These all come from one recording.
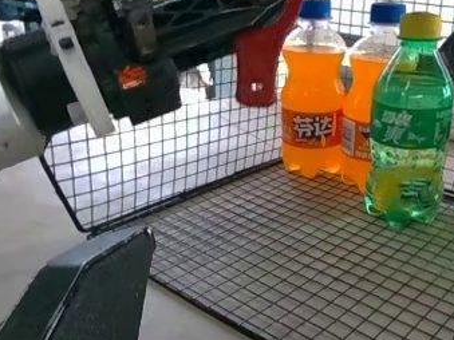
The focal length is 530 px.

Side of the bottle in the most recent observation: right.
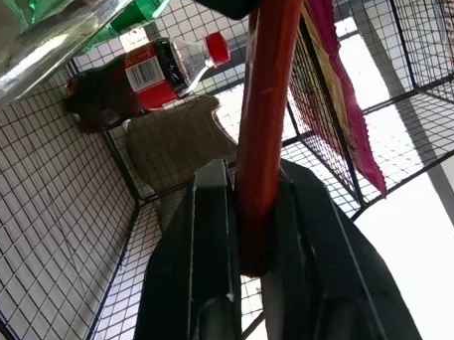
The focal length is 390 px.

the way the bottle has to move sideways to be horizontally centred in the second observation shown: right.
